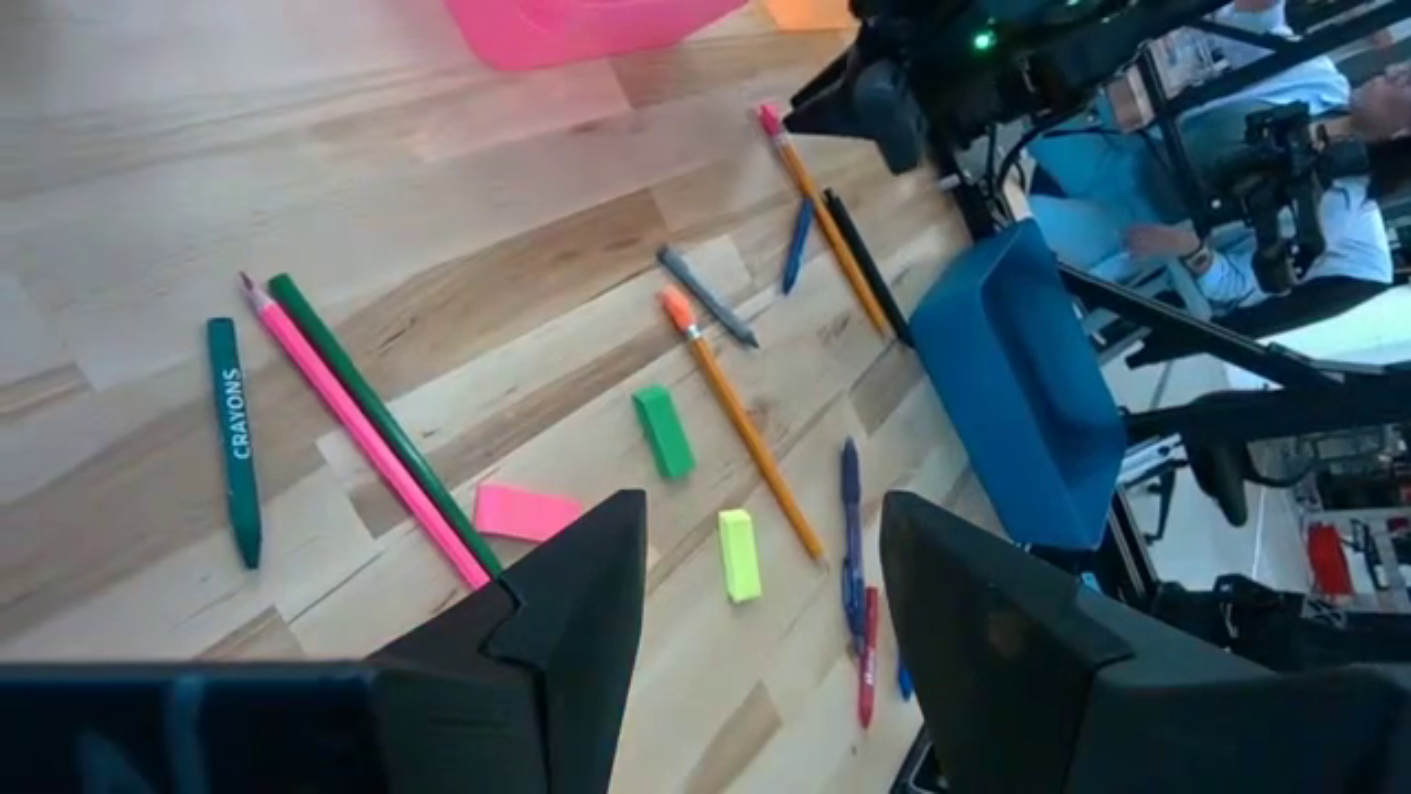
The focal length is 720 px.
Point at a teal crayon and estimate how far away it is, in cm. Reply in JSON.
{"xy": [228, 376], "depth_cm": 25.0}
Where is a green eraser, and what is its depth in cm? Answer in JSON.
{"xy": [658, 417], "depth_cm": 38.1}
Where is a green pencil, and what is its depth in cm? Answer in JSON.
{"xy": [287, 294], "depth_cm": 27.0}
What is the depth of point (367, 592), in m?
0.273
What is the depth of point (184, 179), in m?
0.257
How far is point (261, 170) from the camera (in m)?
0.276
